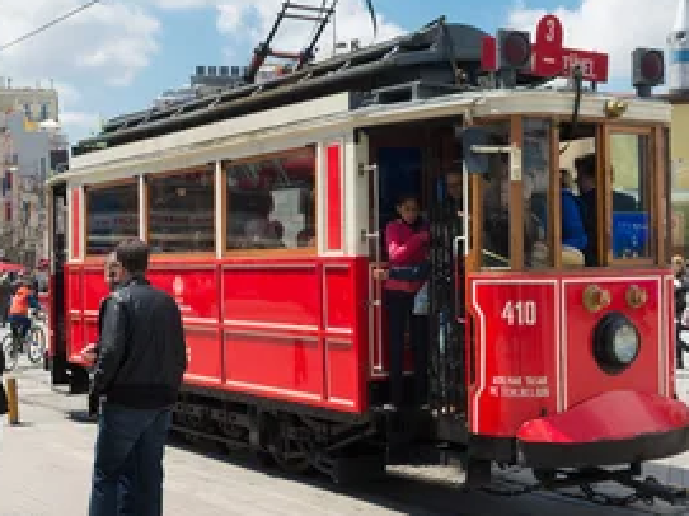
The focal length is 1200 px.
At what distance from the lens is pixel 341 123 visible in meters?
8.71

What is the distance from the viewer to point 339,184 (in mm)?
8765

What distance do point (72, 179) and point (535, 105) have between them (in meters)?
6.84

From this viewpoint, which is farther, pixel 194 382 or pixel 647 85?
pixel 194 382

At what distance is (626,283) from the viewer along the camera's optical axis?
829cm

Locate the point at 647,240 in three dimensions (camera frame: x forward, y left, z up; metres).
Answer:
(8.63, -2.08, 0.13)

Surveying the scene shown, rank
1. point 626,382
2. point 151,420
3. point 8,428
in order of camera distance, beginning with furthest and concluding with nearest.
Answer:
point 8,428 → point 626,382 → point 151,420

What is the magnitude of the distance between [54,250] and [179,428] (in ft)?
12.2

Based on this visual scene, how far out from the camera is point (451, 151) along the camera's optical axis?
8975 mm

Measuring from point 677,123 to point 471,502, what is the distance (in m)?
48.6

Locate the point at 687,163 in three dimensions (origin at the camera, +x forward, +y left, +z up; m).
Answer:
(54.33, -14.89, 4.15)

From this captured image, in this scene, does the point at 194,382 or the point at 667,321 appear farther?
the point at 194,382

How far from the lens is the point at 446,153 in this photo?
29.6ft

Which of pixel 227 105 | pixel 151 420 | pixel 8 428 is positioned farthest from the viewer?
pixel 8 428

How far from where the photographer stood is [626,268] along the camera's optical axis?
8418 millimetres

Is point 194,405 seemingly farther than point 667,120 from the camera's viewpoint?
Yes

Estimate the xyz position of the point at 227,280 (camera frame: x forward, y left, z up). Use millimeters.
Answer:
(10182, 994, -194)

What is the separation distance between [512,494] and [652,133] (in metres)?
2.71

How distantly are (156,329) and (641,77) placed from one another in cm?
404

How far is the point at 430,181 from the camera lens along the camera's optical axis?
905 cm

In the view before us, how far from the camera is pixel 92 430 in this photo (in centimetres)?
1278

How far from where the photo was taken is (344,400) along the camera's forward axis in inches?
345

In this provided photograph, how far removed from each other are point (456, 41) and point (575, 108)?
1316mm
